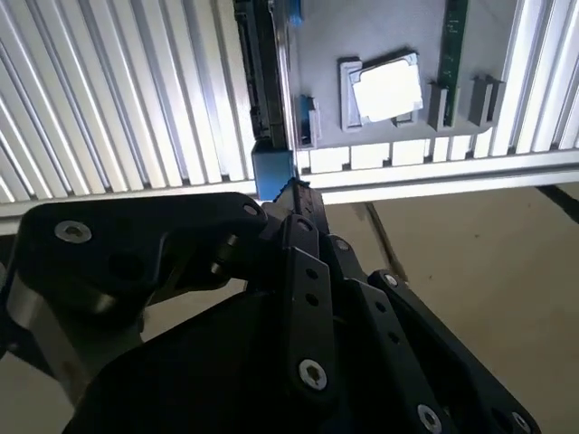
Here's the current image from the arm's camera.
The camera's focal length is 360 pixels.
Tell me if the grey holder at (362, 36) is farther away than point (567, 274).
no
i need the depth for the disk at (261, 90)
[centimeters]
about 16.2 centimeters
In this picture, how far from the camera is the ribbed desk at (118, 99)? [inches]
about 12.8 inches
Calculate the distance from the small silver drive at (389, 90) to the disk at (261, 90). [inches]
about 6.6 inches
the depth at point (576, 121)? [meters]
about 0.323 meters
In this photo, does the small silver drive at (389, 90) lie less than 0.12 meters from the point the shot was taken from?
no
